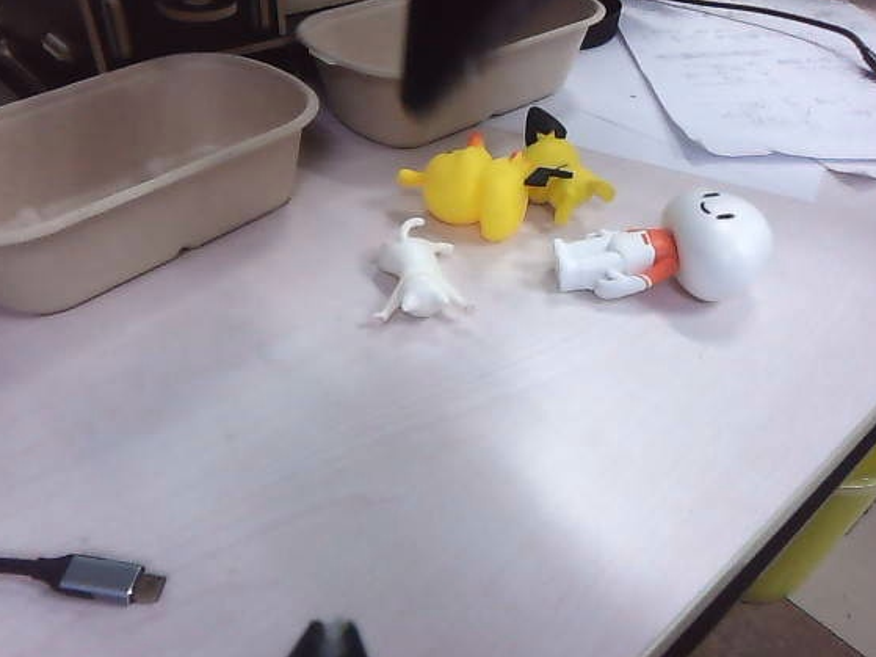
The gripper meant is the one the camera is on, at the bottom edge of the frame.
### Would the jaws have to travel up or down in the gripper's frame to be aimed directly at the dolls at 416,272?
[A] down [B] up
A

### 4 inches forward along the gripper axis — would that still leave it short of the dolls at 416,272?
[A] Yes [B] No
A

